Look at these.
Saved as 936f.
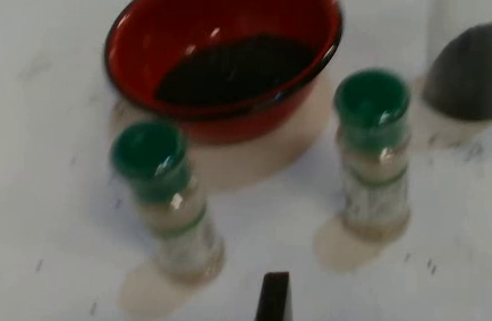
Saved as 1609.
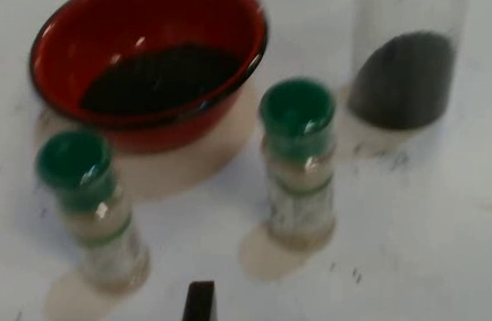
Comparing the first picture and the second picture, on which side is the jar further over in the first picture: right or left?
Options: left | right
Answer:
right
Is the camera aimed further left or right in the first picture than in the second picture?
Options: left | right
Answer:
left
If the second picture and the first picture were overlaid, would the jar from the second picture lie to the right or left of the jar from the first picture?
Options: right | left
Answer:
left
